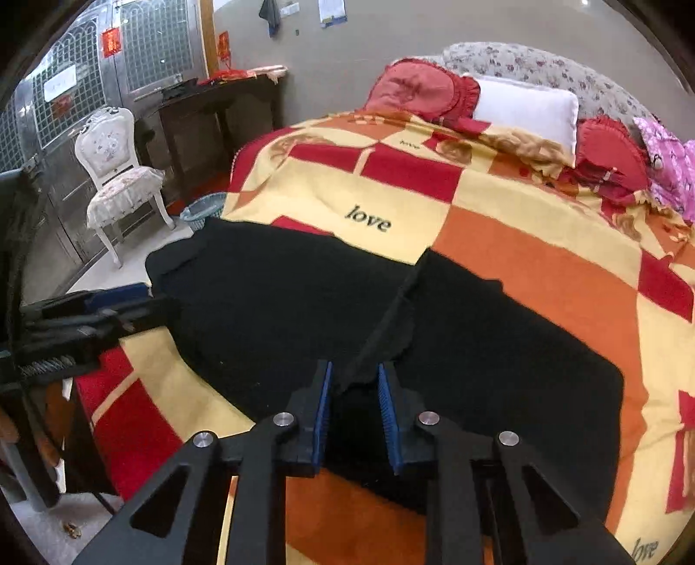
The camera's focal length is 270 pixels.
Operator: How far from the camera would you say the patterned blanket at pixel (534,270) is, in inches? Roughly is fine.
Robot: Its depth is about 8 in.
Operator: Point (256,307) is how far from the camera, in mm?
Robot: 178 mm or so.
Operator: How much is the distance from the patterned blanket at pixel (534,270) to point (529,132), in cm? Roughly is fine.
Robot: The distance is about 59 cm.
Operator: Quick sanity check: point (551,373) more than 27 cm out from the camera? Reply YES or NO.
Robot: NO
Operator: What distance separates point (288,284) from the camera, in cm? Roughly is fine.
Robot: About 19 cm from the camera.
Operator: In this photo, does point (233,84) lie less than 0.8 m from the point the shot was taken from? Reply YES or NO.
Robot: NO
